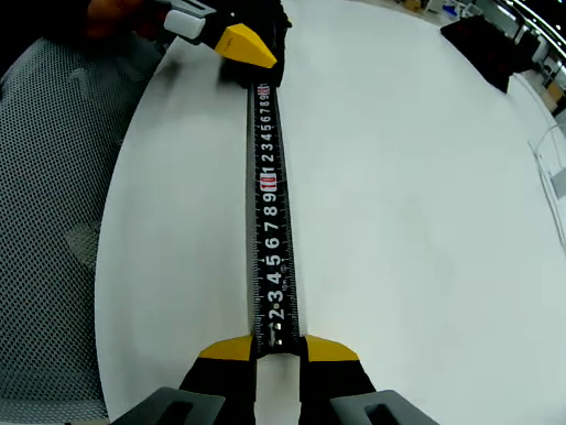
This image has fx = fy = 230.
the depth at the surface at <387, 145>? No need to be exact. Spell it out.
Eighteen centimetres.
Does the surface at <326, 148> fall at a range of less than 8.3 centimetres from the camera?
No.
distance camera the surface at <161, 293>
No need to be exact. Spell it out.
Thirteen centimetres.
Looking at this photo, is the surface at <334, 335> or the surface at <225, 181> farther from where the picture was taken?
The surface at <225, 181>.
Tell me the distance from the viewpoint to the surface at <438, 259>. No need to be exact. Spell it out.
Fourteen centimetres.
